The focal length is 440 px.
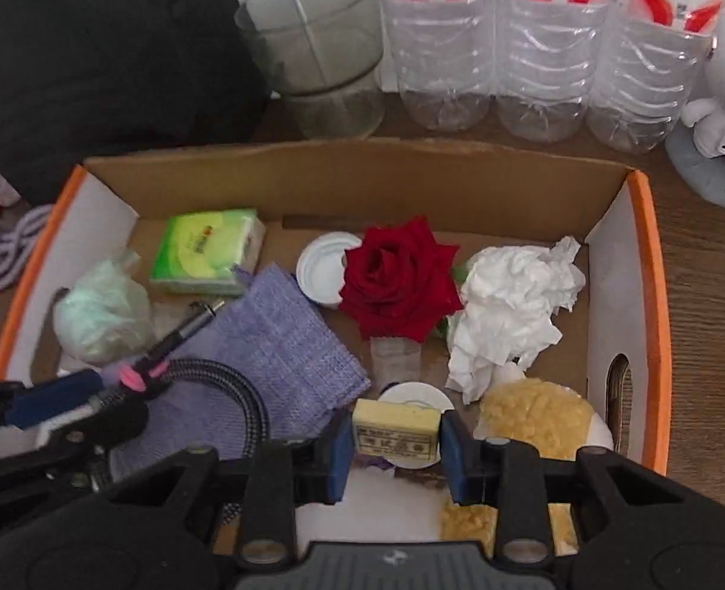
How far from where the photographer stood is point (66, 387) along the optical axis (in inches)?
6.78

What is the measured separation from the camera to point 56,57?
18.1 cm

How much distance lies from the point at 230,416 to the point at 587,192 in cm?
20.6

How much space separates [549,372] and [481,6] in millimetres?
190

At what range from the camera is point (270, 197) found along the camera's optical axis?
0.251 m

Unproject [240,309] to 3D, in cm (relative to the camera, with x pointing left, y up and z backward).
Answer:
(6.4, -0.7, -22.6)

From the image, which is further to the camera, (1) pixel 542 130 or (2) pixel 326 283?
(1) pixel 542 130

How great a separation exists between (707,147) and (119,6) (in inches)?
14.08

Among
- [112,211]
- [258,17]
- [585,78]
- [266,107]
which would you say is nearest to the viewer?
[585,78]

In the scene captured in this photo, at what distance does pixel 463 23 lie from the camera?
198 mm

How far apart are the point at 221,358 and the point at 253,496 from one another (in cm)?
16.0

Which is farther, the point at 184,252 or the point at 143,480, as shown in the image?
the point at 184,252

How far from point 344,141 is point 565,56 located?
5.12 inches

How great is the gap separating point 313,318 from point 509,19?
0.611 feet

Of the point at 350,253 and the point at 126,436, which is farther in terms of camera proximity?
the point at 350,253

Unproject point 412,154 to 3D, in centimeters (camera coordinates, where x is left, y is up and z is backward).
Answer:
(-2.2, 6.5, -19.7)

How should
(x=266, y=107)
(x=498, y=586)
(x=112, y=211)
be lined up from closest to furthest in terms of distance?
(x=498, y=586) → (x=112, y=211) → (x=266, y=107)

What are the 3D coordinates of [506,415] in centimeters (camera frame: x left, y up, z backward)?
(-5.3, -4.5, -15.5)

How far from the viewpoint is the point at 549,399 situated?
153 millimetres

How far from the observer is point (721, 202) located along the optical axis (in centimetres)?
21.9

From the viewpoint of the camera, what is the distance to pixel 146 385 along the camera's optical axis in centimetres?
18.6

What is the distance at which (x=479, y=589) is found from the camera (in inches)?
1.82

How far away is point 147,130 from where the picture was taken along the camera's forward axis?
23.5 cm
